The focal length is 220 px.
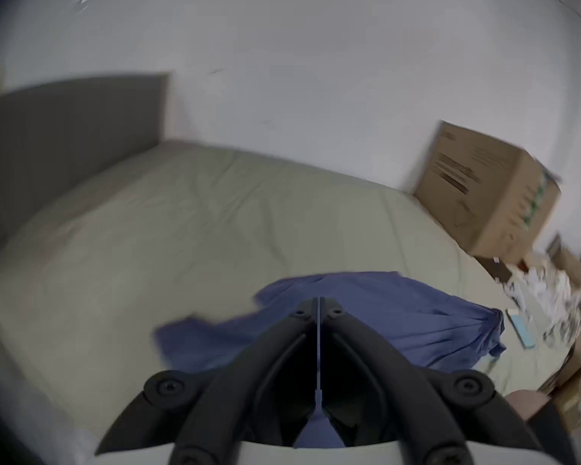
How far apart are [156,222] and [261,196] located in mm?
329

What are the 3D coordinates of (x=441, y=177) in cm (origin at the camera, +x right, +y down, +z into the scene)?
(86.6, -30.4, 100.3)

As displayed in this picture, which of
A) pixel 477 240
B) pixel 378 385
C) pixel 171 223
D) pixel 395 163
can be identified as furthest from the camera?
pixel 395 163

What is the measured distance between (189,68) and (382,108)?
1051 mm

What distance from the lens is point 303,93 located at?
2.995 feet

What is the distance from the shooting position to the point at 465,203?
80.5cm

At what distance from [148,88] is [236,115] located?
0.482 metres

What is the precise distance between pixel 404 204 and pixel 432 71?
2.499 ft

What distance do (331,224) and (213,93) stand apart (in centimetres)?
92.4

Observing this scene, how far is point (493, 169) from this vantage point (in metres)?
0.623

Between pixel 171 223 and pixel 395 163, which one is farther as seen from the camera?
pixel 395 163

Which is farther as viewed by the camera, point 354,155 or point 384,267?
point 354,155

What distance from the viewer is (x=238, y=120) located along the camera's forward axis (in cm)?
101.2

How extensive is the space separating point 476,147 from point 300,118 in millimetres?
922

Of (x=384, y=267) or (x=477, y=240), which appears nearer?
(x=384, y=267)

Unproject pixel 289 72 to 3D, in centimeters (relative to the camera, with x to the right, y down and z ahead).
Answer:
(-2.6, -76.9, 85.7)

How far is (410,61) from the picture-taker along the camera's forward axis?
73.8 cm

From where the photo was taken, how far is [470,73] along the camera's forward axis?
684mm

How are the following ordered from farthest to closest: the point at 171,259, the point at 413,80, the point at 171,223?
the point at 413,80 → the point at 171,223 → the point at 171,259

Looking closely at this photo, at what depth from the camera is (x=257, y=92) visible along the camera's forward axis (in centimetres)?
92.3

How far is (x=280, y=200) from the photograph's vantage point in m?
0.686

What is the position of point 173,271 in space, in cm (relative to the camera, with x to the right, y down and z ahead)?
(-21.7, 7.5, 36.2)

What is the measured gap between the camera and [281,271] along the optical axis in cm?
42.9
